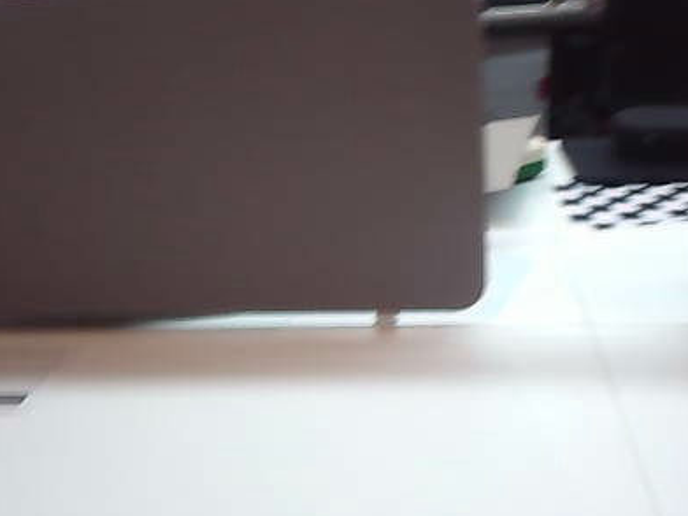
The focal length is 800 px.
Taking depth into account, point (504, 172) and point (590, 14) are 267.8 cm apart.
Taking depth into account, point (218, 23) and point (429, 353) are 35.6 cm apart.
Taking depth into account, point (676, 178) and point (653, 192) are 6.7 cm apart.
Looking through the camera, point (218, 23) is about 69.0 cm away.
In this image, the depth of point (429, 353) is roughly 76.6 cm.
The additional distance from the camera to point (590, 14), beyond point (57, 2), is 280.6 cm.
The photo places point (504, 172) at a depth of 114.5 cm.
